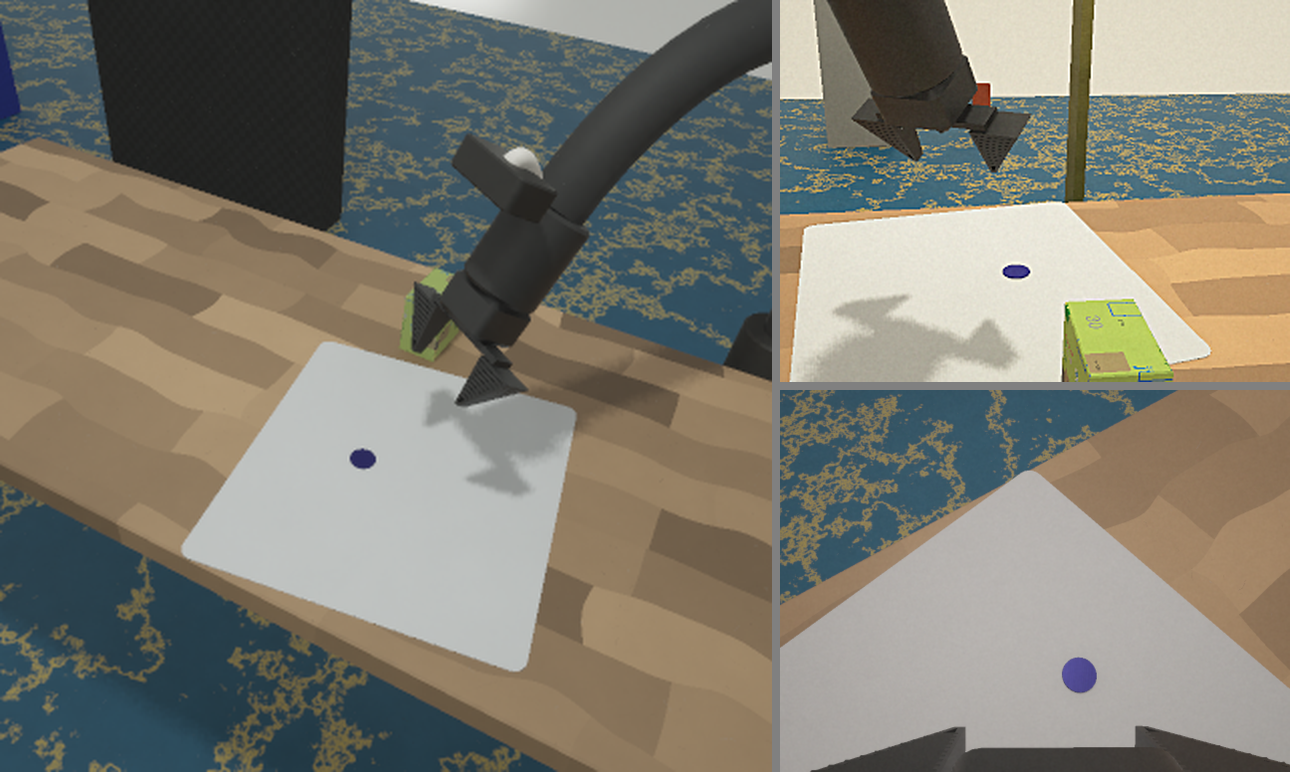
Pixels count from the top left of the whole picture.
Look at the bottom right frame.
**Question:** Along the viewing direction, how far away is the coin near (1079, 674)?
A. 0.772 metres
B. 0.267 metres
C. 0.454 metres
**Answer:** B. 0.267 metres

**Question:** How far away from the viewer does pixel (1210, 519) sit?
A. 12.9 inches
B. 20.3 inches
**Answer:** A. 12.9 inches

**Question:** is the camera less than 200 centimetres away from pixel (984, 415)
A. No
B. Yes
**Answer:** B. Yes

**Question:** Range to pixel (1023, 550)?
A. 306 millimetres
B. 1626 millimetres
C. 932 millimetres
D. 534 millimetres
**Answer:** A. 306 millimetres

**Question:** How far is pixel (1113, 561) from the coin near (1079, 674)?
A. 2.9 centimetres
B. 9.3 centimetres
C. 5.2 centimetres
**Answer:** B. 9.3 centimetres

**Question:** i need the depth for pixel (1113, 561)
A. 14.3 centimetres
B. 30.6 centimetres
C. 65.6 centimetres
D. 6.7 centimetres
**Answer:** B. 30.6 centimetres

